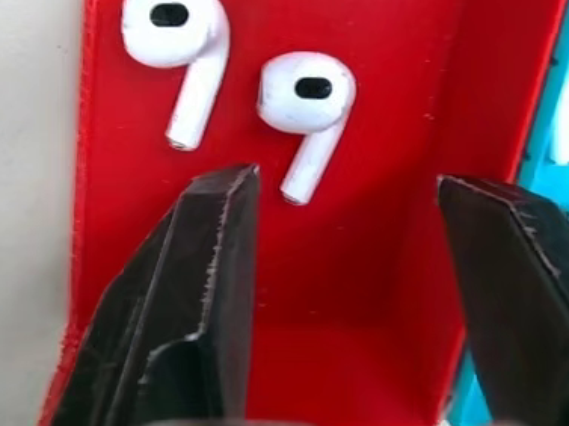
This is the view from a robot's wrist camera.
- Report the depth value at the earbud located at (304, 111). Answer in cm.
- I'd estimate 10.8 centimeters.
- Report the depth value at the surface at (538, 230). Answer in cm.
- I'd estimate 7.8 centimeters.
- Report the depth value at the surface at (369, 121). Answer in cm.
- I'd estimate 11.8 centimeters.
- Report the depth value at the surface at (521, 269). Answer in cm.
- I'd estimate 7.5 centimeters.
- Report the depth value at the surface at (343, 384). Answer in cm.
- I'd estimate 12.3 centimeters.
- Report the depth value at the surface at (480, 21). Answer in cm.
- I'd estimate 10.4 centimeters.
